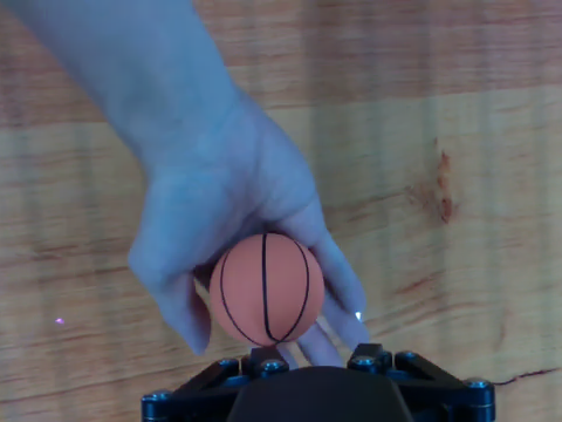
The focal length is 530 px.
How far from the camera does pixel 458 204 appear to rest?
38.4 centimetres

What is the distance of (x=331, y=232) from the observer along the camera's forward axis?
384 millimetres

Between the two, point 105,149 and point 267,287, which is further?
point 105,149

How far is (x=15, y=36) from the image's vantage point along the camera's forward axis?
36.6cm

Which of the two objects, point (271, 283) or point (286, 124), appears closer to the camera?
point (271, 283)

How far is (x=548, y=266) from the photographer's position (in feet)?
1.28

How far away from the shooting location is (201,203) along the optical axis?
224 millimetres

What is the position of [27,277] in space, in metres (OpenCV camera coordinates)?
(-0.177, 0.046, 0.386)

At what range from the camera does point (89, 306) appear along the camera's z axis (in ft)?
1.27

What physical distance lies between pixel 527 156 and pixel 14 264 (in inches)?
14.75

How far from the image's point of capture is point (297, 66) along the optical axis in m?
0.37

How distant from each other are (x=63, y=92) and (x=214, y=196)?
0.20 meters

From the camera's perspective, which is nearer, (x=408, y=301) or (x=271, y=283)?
(x=271, y=283)

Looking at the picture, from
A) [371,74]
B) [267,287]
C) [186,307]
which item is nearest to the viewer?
[267,287]

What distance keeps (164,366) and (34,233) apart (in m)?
0.13

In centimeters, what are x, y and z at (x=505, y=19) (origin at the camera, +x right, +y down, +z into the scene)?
(15.9, -13.6, 36.8)

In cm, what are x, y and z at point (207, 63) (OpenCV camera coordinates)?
(-2.9, -5.8, 21.5)

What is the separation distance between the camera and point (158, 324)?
0.39 meters

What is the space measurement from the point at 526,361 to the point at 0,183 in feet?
1.33

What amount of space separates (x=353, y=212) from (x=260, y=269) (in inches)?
6.44

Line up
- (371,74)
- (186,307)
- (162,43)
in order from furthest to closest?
(371,74), (186,307), (162,43)

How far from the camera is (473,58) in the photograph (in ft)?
1.22

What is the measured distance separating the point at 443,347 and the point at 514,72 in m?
0.21
